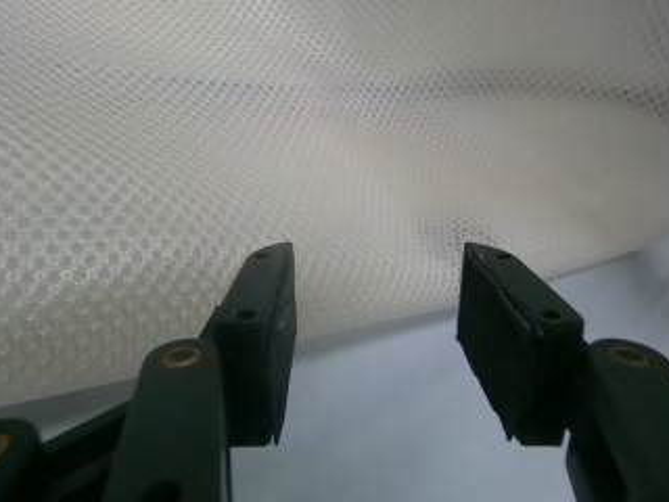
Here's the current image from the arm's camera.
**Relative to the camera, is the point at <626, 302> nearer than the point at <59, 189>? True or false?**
False.

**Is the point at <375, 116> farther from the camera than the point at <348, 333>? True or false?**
True.

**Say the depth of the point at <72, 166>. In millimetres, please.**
133 mm.

